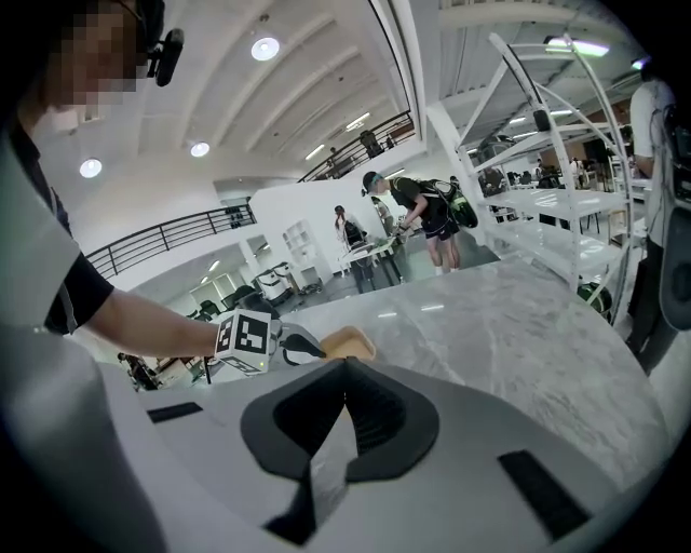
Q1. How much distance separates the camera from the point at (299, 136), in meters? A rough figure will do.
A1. 5.62 m

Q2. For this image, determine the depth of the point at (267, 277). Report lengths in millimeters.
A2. 4428 mm

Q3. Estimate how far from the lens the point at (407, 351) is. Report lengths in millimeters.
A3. 316 mm

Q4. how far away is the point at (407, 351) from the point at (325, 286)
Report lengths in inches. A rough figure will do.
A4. 151 in

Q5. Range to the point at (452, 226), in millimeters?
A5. 1414 mm

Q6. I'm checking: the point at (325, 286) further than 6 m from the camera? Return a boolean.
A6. false

